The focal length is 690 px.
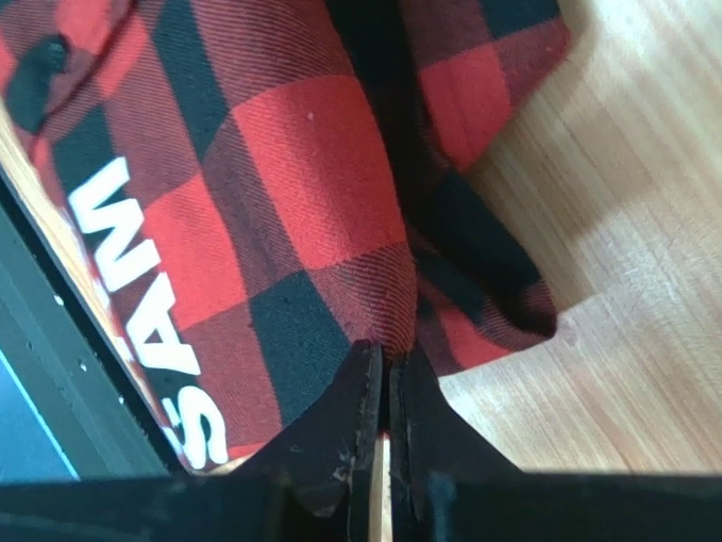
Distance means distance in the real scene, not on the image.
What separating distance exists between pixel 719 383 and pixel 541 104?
0.292ft

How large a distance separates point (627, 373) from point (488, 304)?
4.7 centimetres

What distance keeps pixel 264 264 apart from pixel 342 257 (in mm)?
37

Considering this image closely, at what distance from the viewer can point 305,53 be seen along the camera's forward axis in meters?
0.158

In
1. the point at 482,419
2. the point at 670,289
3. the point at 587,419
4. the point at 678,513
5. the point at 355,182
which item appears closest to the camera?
the point at 678,513

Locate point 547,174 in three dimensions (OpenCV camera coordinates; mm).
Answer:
(53, -27, 191)

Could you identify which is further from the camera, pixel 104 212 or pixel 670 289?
pixel 104 212

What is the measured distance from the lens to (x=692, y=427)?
0.614 ft

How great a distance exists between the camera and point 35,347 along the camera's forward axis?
0.465m

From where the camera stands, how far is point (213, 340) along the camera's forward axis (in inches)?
8.15

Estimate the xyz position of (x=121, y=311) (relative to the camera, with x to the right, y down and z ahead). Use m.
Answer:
(-0.081, 0.014, 0.237)

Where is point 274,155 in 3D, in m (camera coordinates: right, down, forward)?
(-0.020, -0.026, 0.160)

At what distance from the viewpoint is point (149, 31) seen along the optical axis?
19.2 centimetres

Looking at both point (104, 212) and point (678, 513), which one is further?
point (104, 212)

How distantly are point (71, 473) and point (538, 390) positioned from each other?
404 mm

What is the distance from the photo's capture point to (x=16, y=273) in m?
0.447

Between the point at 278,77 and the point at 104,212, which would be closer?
the point at 278,77

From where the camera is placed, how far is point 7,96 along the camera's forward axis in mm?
253

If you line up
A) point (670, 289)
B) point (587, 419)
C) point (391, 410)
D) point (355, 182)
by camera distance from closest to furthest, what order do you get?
point (391, 410)
point (355, 182)
point (670, 289)
point (587, 419)

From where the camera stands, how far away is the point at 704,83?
6.20 inches

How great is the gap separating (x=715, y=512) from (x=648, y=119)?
0.155 metres

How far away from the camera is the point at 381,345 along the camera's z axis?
144 mm
